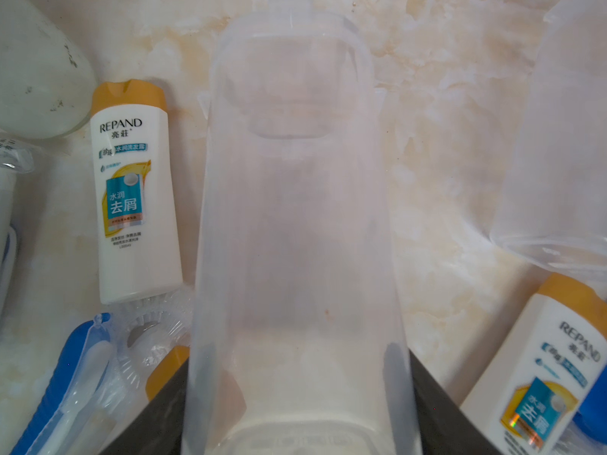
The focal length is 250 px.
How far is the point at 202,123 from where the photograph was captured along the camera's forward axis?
16.5 centimetres

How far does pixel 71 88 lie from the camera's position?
141 millimetres

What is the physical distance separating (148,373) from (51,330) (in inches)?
2.28

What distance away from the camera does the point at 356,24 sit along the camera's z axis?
18.8 centimetres

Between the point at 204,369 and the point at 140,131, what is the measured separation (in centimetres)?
12.2

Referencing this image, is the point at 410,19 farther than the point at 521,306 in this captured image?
Yes

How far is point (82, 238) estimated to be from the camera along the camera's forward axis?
0.147 m

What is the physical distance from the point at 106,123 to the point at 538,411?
26.6cm

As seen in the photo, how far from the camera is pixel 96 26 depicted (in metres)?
0.167

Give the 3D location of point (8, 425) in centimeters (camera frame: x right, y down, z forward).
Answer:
(-15.2, 9.5, 13.0)

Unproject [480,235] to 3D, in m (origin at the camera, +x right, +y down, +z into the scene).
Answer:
(0.116, 0.005, 0.171)

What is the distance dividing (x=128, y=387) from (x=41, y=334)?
0.182 feet

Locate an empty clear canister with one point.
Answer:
(296, 237)

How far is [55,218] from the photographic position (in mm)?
147

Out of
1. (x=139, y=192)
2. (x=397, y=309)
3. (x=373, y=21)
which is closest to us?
(x=139, y=192)

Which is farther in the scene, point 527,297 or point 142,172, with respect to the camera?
point 527,297

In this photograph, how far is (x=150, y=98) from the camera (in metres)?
0.144

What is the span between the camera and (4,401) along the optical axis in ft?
0.431
